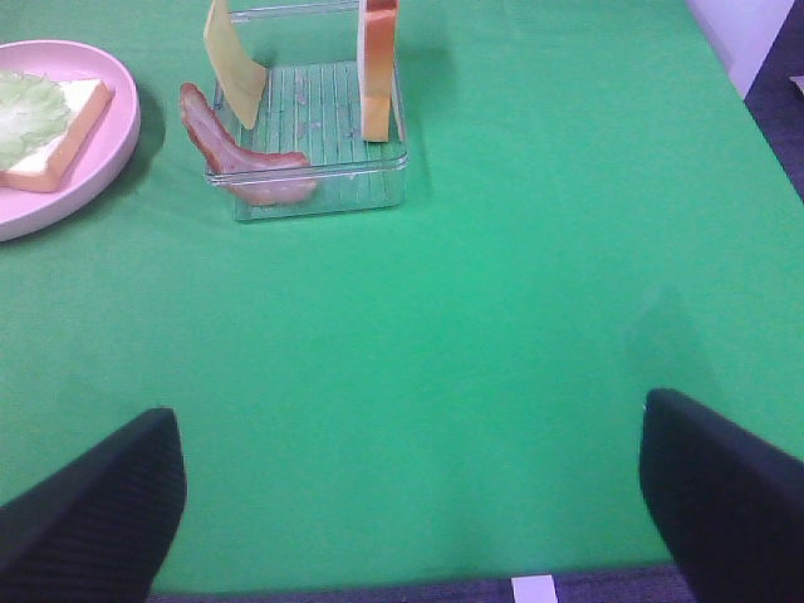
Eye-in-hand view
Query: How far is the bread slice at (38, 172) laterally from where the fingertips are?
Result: 24.5 cm to the left
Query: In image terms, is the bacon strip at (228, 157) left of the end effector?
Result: yes
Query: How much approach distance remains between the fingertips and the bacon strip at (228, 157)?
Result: 32.4 cm
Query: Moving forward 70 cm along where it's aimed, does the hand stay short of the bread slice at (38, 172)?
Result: no
